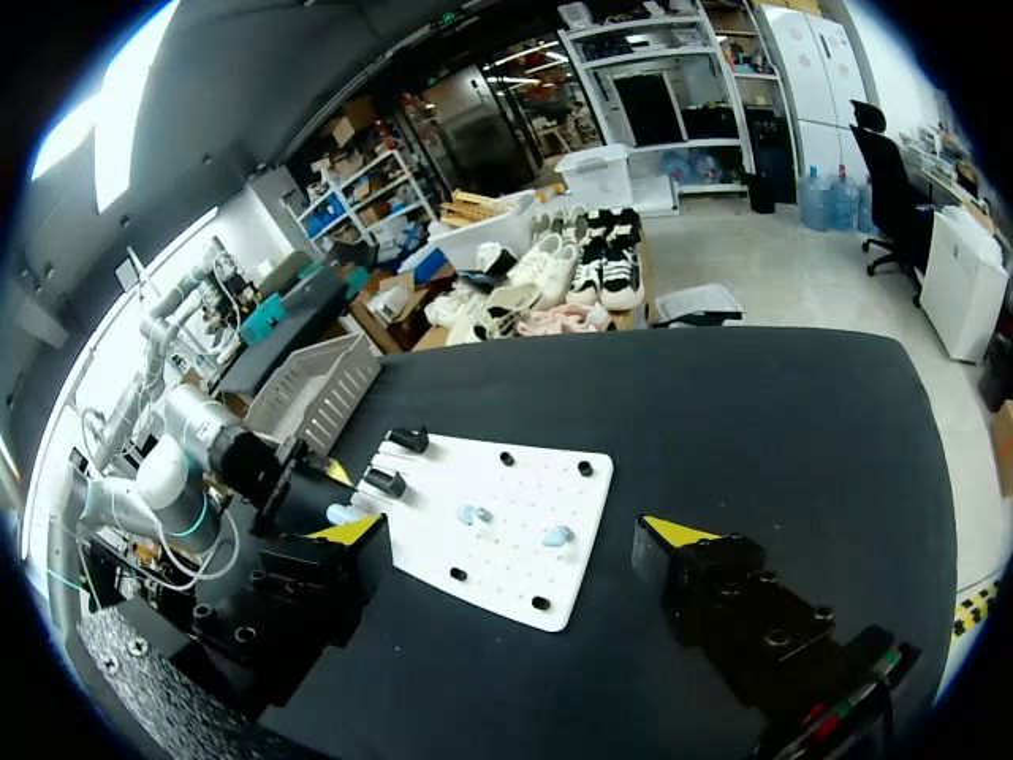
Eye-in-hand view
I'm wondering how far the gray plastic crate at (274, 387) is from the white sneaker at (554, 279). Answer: 0.804m
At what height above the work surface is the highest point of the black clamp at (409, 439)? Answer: 0.037m
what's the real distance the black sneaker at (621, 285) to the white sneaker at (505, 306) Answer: 0.301m
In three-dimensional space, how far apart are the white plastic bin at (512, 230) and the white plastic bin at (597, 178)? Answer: 0.440m
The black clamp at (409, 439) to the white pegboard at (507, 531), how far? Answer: 0.167m
